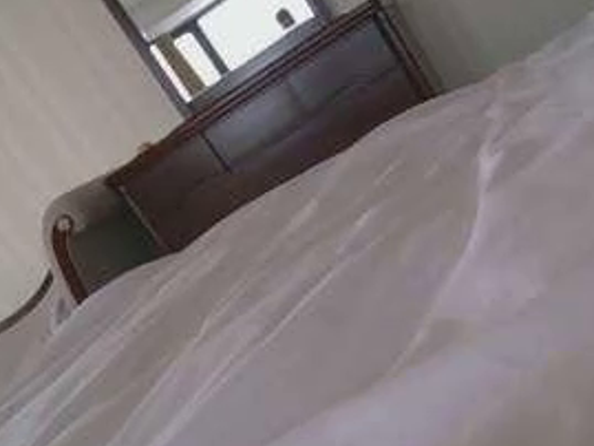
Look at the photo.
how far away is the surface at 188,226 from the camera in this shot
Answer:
3.147 m
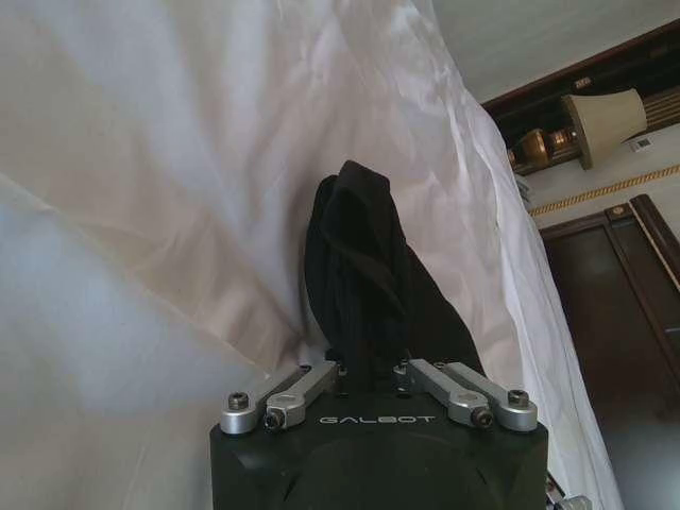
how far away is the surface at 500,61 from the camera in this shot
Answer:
3.189 m
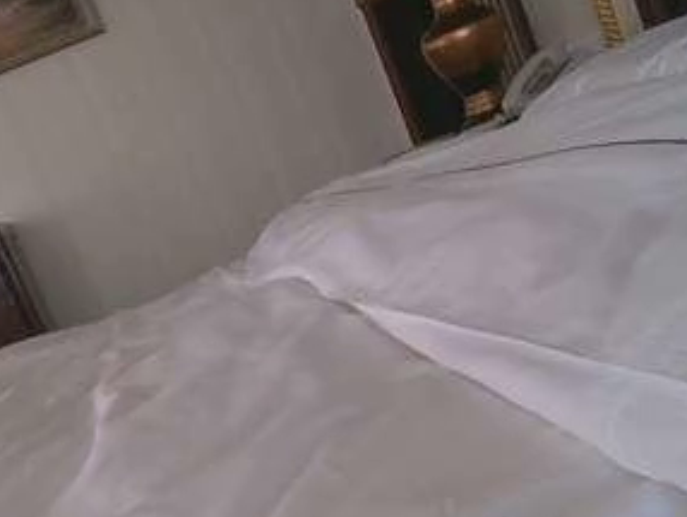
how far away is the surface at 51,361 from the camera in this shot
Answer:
1.245 m
